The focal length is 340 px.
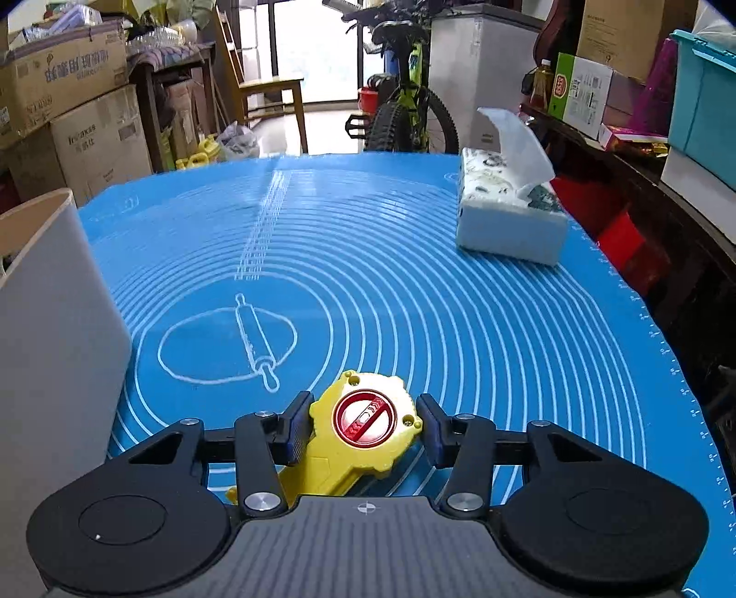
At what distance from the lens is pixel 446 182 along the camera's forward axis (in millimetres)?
372

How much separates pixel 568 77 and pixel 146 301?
107.2cm

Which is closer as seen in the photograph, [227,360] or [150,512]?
[150,512]

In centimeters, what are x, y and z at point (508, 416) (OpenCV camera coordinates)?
(7.7, 5.1, 17.2)

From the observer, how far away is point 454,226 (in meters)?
0.30

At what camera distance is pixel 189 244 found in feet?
0.94

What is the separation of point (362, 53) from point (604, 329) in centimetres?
301.8

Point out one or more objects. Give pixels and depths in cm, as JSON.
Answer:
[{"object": "tissue pack", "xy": [511, 216], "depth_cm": 24.1}, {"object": "blue mat", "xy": [414, 285], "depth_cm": 24.4}, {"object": "yellow toy", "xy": [364, 423], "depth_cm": 12.6}]

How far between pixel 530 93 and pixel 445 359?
1.24 metres

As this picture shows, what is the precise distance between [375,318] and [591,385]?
5.86 inches

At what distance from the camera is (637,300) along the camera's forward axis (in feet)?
0.78

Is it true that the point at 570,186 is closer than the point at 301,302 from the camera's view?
No

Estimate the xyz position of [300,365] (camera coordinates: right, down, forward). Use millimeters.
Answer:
(-39, 25, 196)

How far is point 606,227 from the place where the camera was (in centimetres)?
70.4

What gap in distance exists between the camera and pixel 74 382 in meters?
0.12

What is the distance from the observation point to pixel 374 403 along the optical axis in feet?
0.43

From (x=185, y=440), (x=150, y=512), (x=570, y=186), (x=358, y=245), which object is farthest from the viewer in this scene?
(x=570, y=186)

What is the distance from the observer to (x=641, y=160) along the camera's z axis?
1.796 feet
